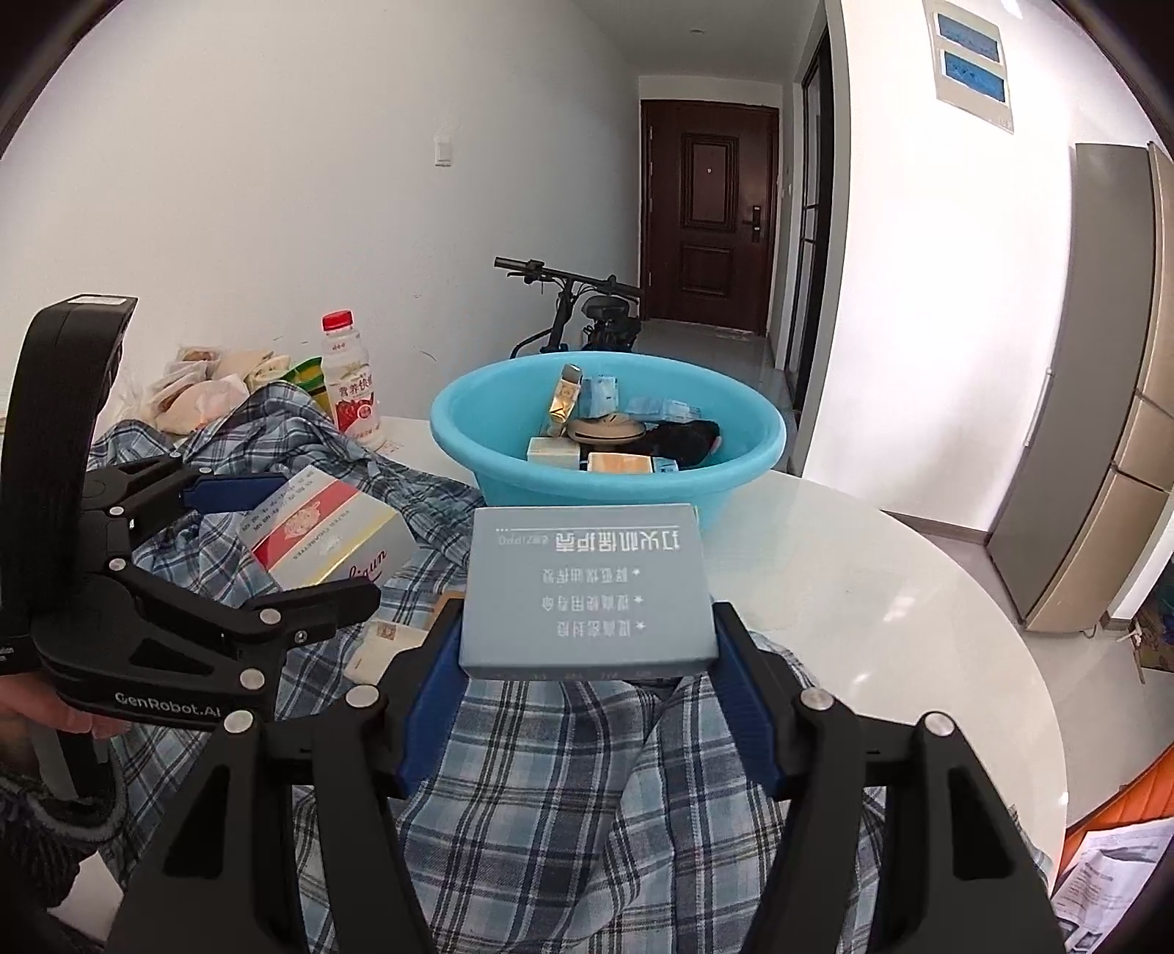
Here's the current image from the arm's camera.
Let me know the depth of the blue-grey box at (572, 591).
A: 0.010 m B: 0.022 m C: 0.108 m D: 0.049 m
C
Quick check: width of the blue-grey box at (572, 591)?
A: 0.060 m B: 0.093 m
A
